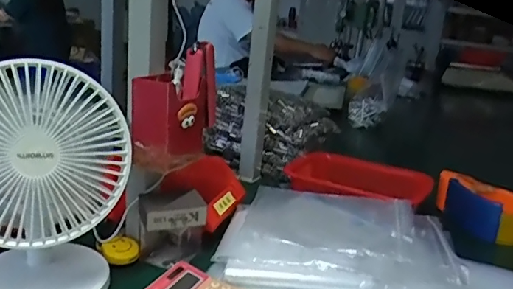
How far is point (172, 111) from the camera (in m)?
0.529
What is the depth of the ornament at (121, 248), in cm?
58.6
